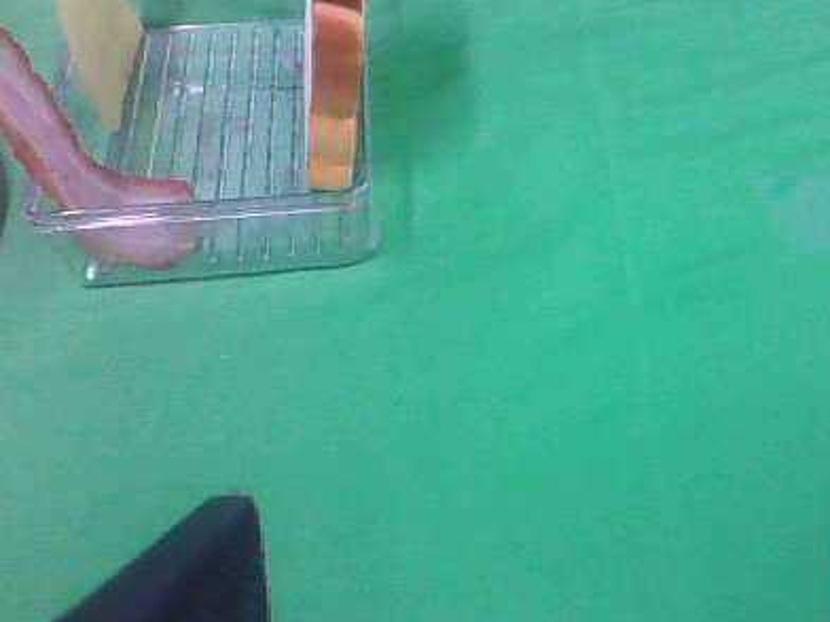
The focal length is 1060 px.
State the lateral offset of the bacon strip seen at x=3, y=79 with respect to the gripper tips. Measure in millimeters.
Roughly 196 mm left.

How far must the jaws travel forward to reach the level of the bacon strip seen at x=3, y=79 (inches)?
Around 12.0 in forward.

